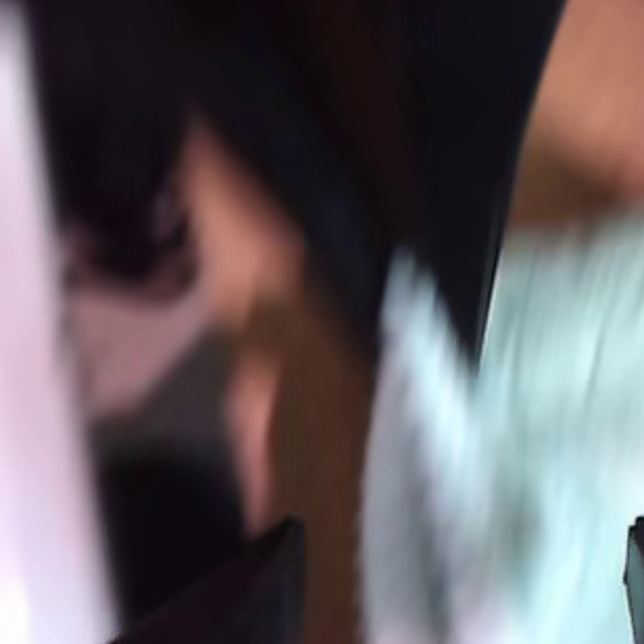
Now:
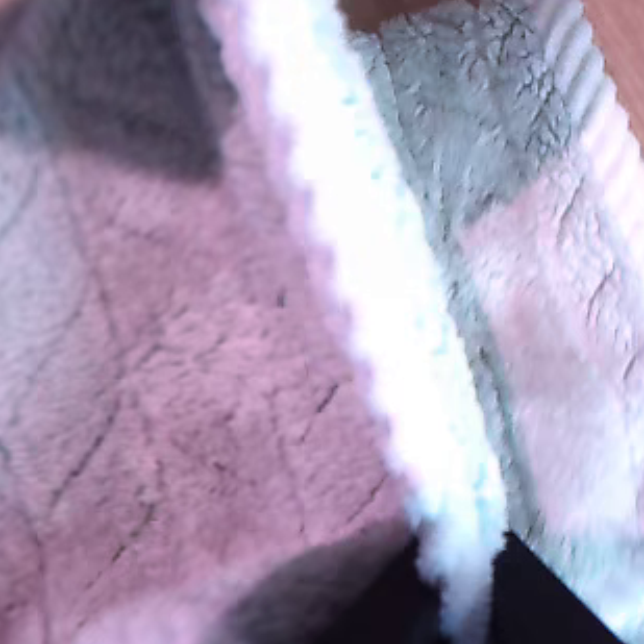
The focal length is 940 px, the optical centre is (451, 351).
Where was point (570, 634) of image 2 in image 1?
on the gripper
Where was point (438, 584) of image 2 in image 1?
on the gripper
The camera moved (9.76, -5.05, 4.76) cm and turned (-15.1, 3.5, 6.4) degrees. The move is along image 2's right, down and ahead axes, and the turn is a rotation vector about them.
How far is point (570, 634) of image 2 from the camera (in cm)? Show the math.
Match in image 1: it moves with the camera, so can't triangulate
Estimated depth ≈ 9.6 cm
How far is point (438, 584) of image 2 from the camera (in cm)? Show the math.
Match in image 1: it moves with the camera, so can't triangulate
Estimated depth ≈ 10.8 cm
